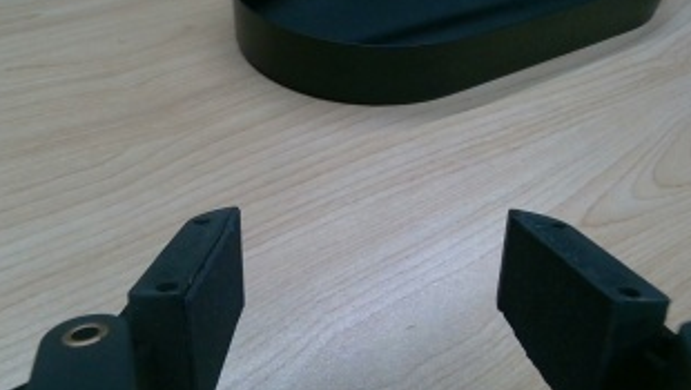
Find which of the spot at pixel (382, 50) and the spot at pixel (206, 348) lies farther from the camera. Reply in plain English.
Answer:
It would be the spot at pixel (382, 50).
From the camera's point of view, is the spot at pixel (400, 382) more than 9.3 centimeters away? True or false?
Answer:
true
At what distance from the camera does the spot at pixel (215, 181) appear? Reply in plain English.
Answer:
The spot at pixel (215, 181) sits about 19 centimeters away.
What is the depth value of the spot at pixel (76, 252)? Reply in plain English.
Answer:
Somewhere near 17 centimeters.
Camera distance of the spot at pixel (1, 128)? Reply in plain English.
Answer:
The camera is 21 centimeters from the spot at pixel (1, 128).
